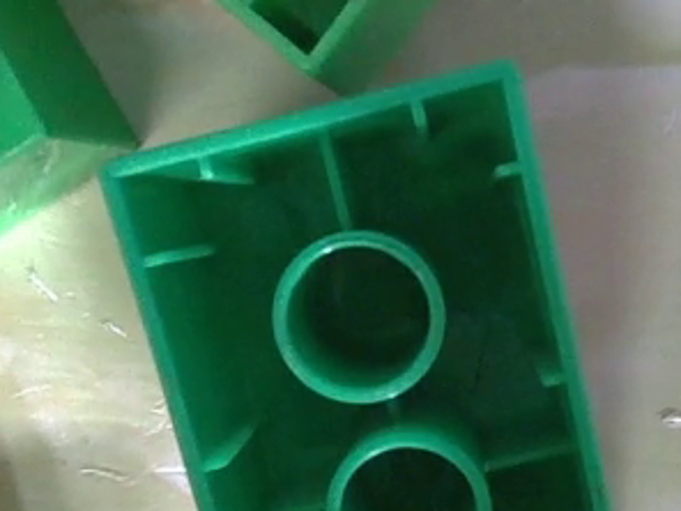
Estimate how far from the lens the point at x=643, y=399 is.
roughly 9.0 cm
What's the range from the camera to the point at x=194, y=217?
roughly 8.3 cm
Compute the norm of the vector from the point at x=532, y=17 to the point at x=116, y=417.
roughly 6.2 cm
